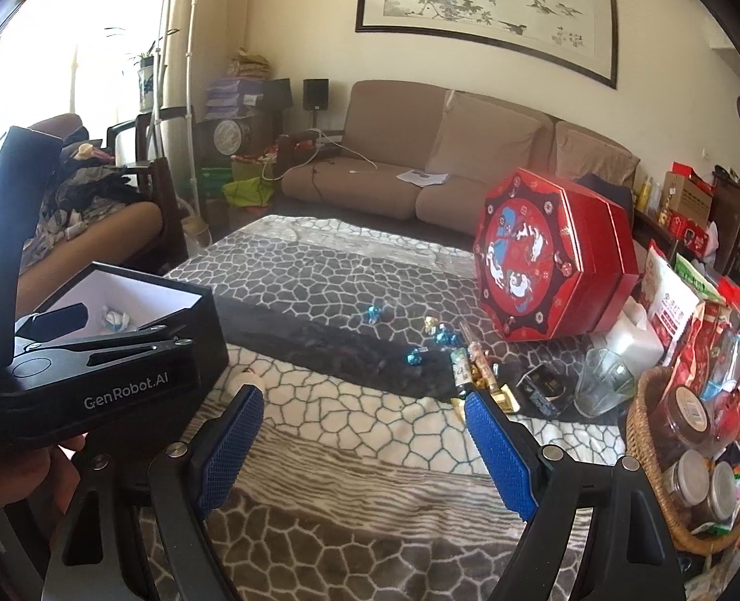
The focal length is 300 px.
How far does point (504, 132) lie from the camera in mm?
1267

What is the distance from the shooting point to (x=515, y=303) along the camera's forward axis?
425mm

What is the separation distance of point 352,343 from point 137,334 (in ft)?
1.11

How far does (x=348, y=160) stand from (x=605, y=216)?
1.33 meters

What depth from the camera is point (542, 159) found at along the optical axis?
4.328 feet

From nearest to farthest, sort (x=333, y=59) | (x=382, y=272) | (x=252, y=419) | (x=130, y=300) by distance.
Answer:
(x=252, y=419) → (x=130, y=300) → (x=382, y=272) → (x=333, y=59)

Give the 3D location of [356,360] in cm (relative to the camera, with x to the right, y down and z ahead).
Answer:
(-1.8, 8.0, 39.7)

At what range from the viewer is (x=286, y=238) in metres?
0.68

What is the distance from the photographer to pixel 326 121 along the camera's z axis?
171.9 cm

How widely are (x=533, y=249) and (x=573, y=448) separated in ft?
0.90

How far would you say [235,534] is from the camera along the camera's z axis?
0.641 ft

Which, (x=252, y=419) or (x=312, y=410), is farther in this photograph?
(x=312, y=410)

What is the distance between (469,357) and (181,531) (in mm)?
399

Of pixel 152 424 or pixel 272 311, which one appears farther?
pixel 272 311

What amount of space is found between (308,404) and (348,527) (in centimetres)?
15.3

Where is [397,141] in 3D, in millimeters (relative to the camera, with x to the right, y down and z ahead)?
(154, -868, 1478)

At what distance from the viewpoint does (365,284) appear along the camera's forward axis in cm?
55.0

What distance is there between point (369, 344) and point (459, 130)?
137.2 cm

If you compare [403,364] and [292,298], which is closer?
[403,364]

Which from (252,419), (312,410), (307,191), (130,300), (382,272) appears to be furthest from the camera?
(307,191)

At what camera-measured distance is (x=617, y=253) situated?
1.018 ft

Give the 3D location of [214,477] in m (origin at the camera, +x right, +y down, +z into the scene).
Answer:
(-0.044, 0.050, 0.067)

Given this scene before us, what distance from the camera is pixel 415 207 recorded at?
1152 millimetres
